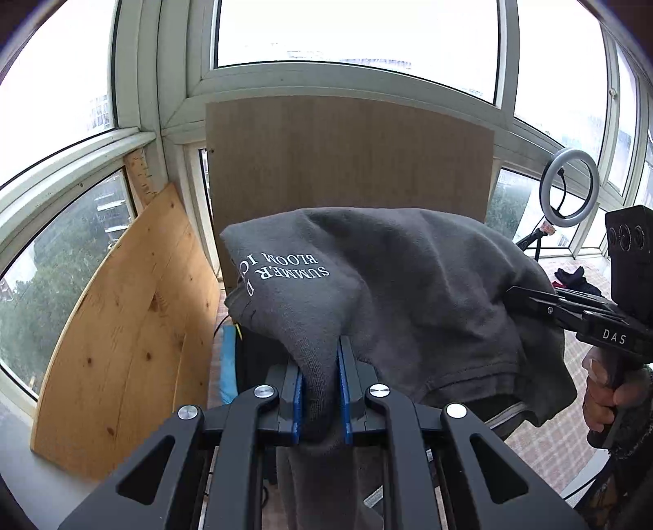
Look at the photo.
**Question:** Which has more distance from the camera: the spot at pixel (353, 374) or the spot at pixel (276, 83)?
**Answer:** The spot at pixel (276, 83)

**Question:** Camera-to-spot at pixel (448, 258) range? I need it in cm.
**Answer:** 13.6 centimetres

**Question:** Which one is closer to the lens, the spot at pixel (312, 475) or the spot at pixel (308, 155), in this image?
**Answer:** The spot at pixel (312, 475)

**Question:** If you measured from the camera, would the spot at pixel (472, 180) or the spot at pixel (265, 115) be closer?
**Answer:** The spot at pixel (265, 115)

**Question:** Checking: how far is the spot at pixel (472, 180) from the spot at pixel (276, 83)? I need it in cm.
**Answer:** 41.5 centimetres

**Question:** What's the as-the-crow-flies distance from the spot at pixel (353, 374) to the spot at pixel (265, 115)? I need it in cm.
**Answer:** 37.1 centimetres

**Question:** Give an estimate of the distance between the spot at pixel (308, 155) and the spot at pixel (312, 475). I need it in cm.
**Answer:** 38.8 centimetres

